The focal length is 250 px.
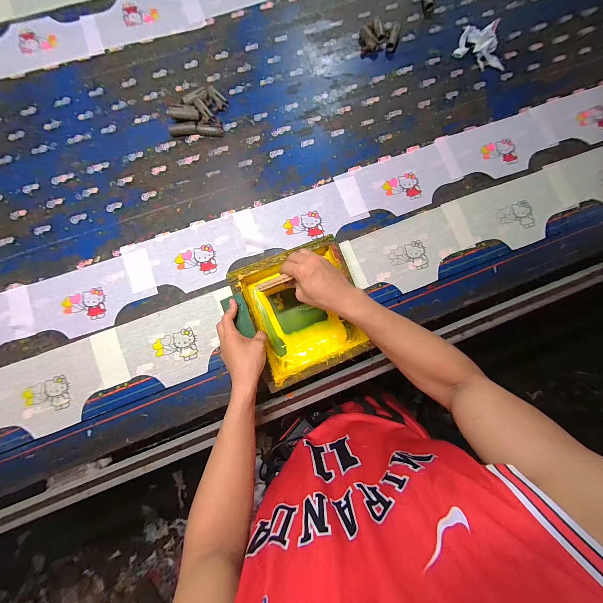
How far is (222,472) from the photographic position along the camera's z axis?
1.209ft

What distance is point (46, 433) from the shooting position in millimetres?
495

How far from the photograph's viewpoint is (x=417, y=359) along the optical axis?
14.86 inches

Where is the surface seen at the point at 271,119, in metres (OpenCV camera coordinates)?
(-0.069, -0.422, 0.589)

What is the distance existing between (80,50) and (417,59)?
0.81 metres

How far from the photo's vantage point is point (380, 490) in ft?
1.00

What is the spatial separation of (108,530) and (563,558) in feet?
6.38

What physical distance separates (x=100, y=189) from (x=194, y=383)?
47.1 cm

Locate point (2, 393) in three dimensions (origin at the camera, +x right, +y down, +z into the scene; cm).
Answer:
(-58.3, 17.9, 49.5)

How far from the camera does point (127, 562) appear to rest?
1294 millimetres

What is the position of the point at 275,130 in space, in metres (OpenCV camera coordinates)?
(-0.060, -0.395, 0.584)

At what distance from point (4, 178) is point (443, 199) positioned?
970mm

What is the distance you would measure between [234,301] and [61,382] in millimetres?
390

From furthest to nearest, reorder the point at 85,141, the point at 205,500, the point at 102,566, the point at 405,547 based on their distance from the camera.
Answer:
1. the point at 102,566
2. the point at 85,141
3. the point at 205,500
4. the point at 405,547

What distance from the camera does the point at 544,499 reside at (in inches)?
7.92

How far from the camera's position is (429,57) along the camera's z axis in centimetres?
61.9

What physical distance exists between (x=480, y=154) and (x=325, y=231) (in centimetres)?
40.7

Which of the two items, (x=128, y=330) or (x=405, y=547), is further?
(x=128, y=330)

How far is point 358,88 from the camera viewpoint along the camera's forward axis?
604 mm

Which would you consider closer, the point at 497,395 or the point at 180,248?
the point at 497,395

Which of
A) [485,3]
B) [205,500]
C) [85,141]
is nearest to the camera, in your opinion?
[205,500]

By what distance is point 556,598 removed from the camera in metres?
0.15

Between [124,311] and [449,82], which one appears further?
[449,82]
